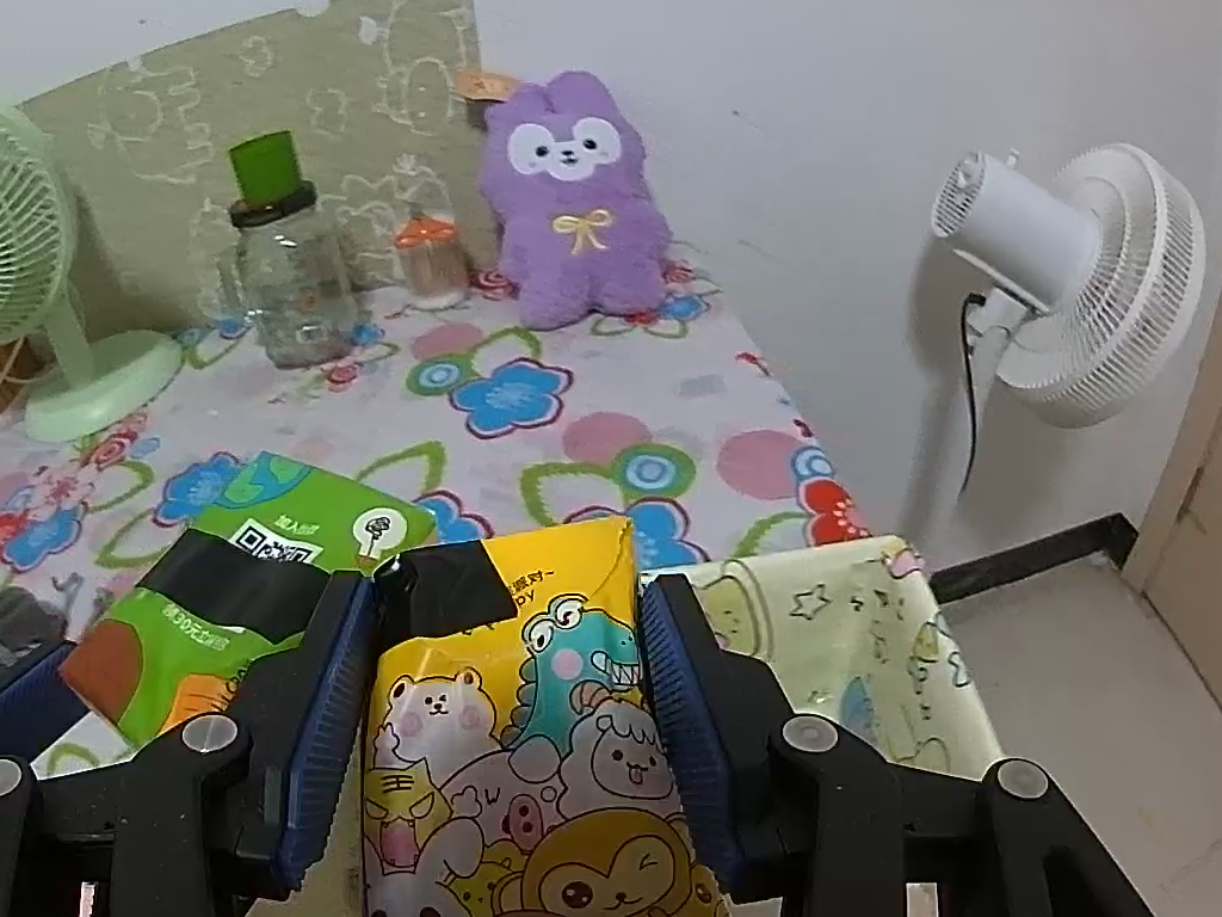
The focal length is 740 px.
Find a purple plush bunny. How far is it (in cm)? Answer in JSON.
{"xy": [563, 168], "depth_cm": 55.2}
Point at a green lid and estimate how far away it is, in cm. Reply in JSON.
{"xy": [265, 162], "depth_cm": 51.3}
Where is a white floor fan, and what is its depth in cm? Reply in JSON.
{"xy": [1094, 254], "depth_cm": 49.6}
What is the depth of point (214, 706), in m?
0.113
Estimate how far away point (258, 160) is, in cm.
51.2
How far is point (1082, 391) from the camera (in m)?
0.496
